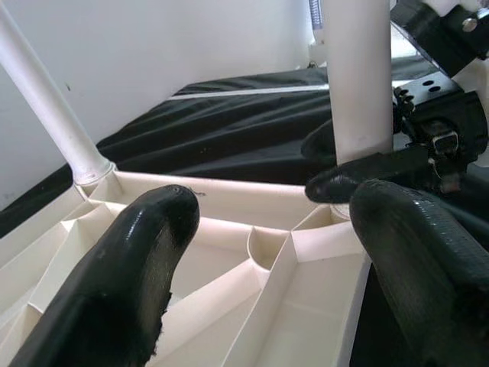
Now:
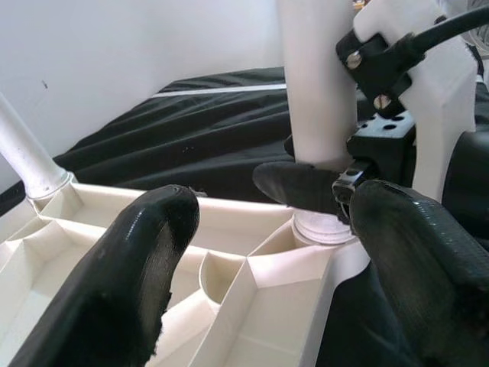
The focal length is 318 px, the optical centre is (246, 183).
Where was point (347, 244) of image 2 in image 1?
hidden
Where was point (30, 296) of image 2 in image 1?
hidden
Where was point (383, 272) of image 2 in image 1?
on the gripper
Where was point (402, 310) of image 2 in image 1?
on the gripper
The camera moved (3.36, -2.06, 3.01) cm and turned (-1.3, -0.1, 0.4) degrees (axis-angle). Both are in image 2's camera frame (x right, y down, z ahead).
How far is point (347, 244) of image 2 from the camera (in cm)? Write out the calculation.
Match in image 1: hidden, so can't triangulate
Estimated depth ≈ 21.0 cm
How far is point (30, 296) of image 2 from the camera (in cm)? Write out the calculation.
Match in image 1: hidden, so can't triangulate
Estimated depth ≈ 29.8 cm
